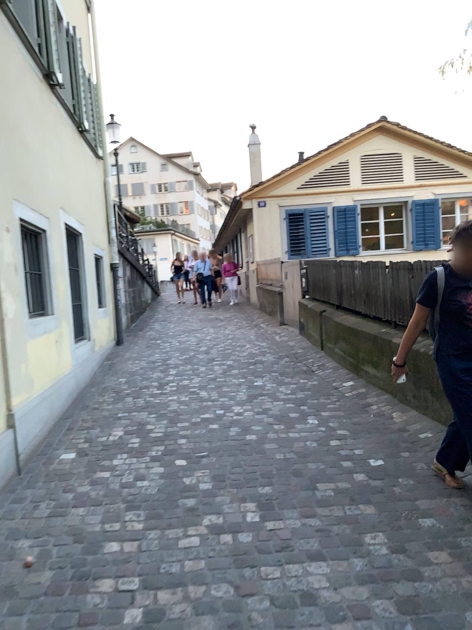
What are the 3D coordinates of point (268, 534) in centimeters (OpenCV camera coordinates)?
(16, 112, 261)

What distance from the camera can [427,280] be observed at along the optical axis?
286 centimetres

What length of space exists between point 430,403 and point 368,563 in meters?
2.08

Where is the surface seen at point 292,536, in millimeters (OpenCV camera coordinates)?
(283, 1122, 2584)

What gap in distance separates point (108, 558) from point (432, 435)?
244cm

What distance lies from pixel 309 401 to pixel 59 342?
2.39m

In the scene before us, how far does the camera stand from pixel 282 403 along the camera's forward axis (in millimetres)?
4902

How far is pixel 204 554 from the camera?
2445mm

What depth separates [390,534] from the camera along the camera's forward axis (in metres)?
2.59

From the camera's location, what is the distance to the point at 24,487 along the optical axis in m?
3.19

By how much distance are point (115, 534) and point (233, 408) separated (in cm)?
225

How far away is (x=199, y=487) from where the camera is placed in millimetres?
3133

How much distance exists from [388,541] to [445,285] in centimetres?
131

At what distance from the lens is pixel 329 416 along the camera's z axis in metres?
4.47

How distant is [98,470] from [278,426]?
1.49m

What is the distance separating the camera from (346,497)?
2973 mm

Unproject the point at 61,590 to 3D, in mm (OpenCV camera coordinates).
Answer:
(-723, 1176, 2189)

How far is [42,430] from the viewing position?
3.94 meters
